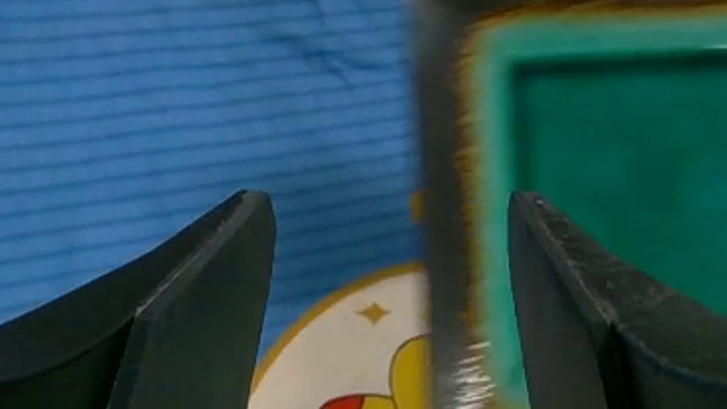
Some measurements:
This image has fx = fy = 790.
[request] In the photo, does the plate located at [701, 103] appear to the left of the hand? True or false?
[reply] false
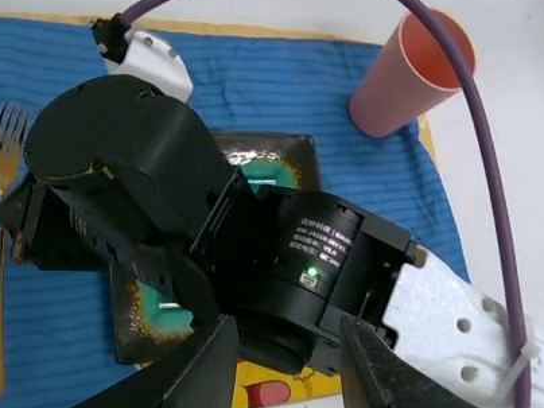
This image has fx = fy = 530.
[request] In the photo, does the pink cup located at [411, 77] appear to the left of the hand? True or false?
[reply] false
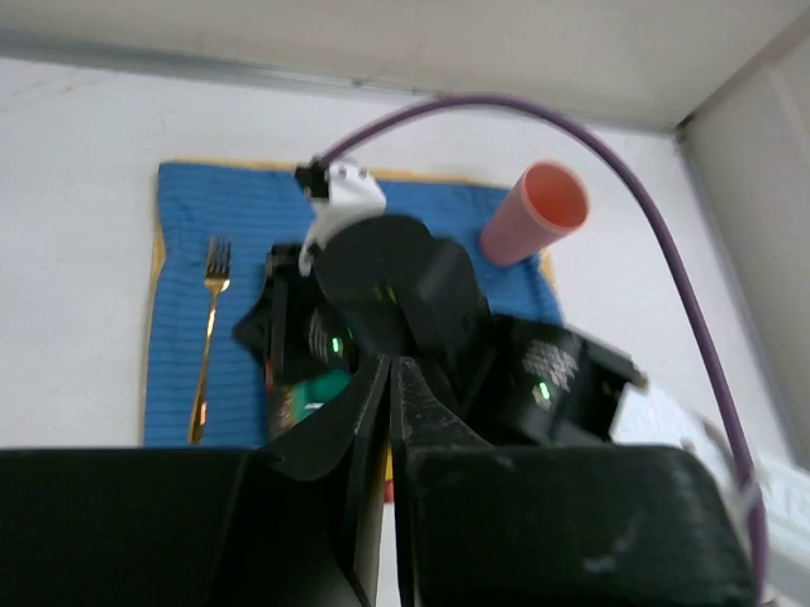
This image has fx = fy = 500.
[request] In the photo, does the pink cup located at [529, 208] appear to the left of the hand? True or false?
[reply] false
